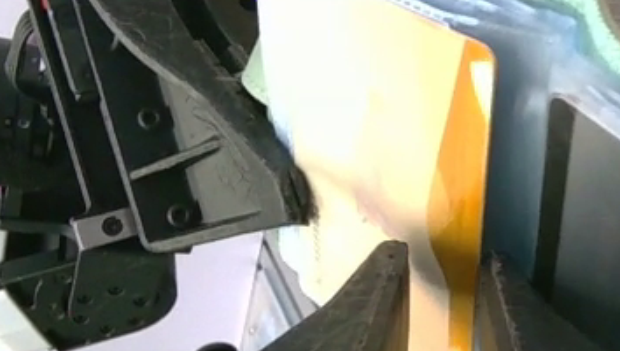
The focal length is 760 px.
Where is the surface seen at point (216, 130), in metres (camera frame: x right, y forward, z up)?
(-0.022, 0.199, 0.011)

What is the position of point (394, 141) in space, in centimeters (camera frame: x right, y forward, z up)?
(1.6, 13.8, 0.6)

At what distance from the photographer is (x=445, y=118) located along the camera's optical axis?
4.85 inches

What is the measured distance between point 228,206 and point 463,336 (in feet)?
0.27

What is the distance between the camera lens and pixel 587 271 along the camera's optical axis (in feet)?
0.35

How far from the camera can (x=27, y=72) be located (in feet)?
1.00

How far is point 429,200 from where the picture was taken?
135 mm

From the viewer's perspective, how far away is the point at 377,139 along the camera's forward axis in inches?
5.58

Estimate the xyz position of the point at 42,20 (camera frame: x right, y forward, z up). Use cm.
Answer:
(-7.8, 24.7, 4.7)

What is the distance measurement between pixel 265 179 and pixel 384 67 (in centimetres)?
5.3

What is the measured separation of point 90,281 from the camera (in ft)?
1.13

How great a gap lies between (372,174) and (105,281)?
0.23 m

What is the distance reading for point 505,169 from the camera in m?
0.12

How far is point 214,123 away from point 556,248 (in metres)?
0.10

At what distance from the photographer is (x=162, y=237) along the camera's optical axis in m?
0.23

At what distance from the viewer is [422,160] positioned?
13.3 cm

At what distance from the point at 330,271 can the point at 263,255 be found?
2.146 feet
